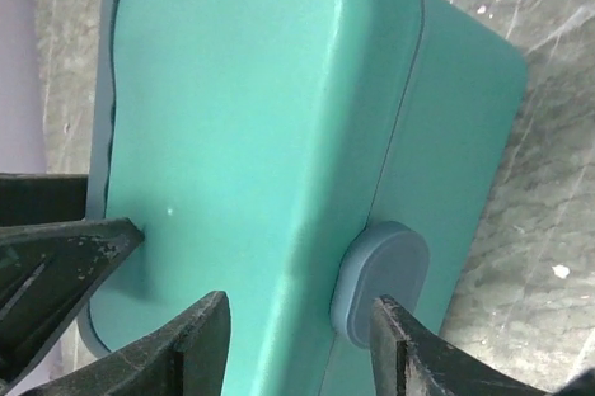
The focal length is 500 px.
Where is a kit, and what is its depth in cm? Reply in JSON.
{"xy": [233, 121], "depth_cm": 17.5}
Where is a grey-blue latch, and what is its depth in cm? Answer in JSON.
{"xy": [380, 276], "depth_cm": 17.6}
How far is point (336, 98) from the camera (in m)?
0.15
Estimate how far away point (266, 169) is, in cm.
16.7
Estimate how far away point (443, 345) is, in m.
0.10
